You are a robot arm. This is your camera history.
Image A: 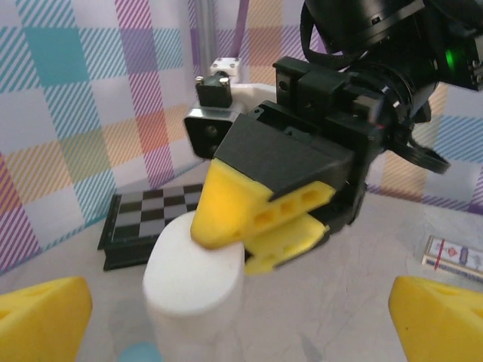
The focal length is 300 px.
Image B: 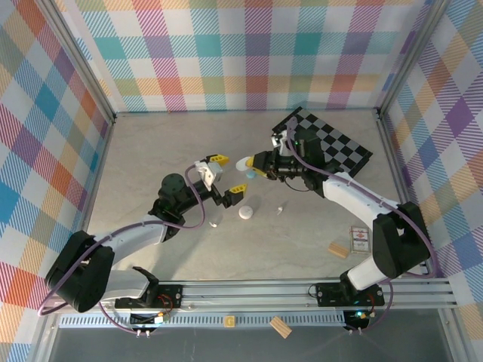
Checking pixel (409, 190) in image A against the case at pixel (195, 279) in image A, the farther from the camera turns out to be pixel (409, 190) in image A.
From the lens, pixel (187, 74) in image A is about 76.9cm away.
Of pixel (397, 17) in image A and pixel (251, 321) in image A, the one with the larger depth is pixel (251, 321) in image A.
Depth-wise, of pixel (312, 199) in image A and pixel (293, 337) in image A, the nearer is pixel (312, 199) in image A.
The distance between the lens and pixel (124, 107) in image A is 62.2cm.
